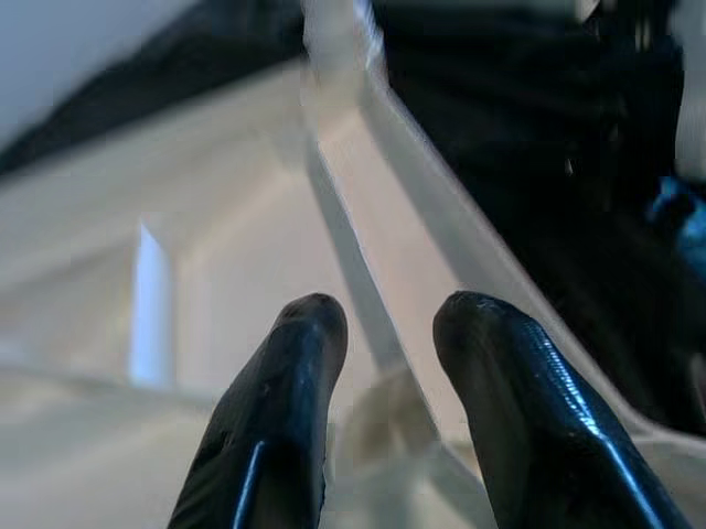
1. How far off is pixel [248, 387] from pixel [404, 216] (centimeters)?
About 15.9 cm
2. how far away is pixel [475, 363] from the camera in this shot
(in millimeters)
About 78 mm
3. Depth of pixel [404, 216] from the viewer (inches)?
About 8.4 in
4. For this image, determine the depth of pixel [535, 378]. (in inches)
About 2.5 in
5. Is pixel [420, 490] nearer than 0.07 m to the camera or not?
Nope
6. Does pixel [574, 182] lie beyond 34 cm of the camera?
Nope
